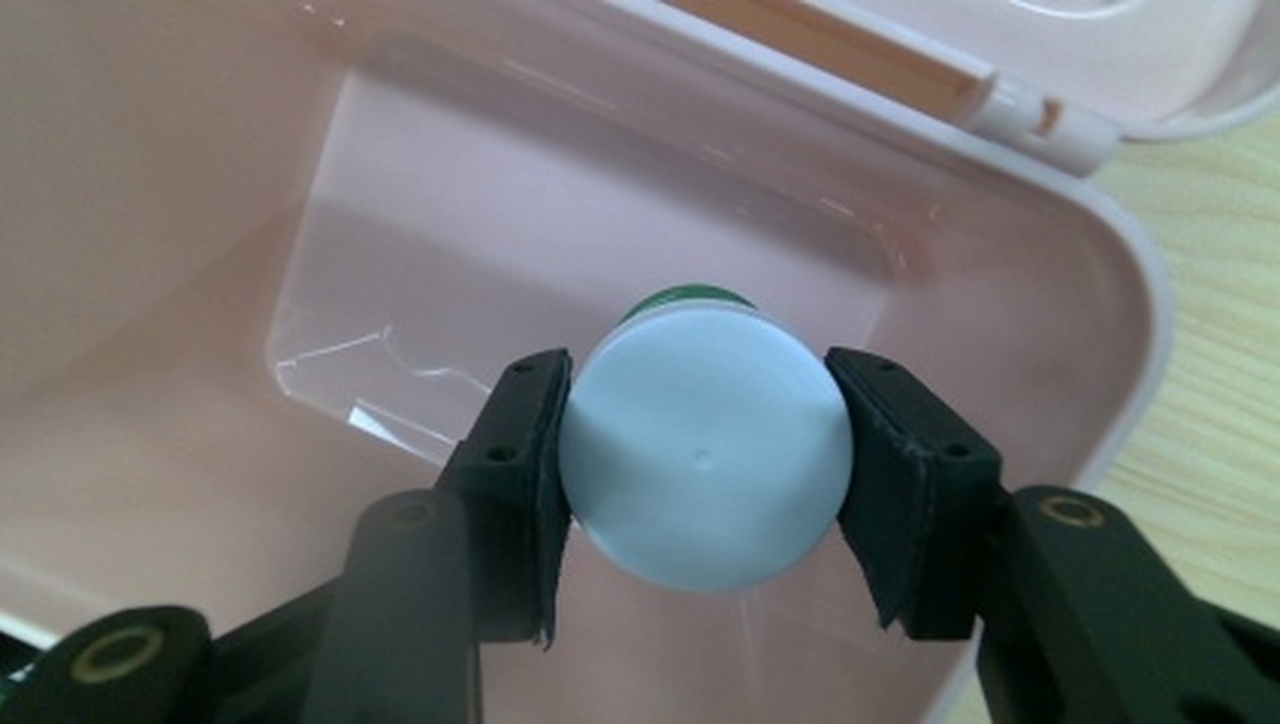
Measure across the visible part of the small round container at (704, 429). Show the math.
Actual size ≈ 3.9 cm
Edges: (601, 549), (804, 347)
Size in the image = √((804 − 601)² + (549 − 347)²) = 286 px
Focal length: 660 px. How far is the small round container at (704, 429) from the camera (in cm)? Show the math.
Distance = focal length × actual size / size in the image = 660 × 3.9 / 286 = 9.0 cm
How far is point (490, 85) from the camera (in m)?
0.22
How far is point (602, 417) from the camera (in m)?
0.09
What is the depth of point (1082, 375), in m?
0.11
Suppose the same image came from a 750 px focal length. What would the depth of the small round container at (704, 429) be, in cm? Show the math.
Distance = focal length × actual size / size in the image = 750 × 3.9 / 286 = 10.2 cm
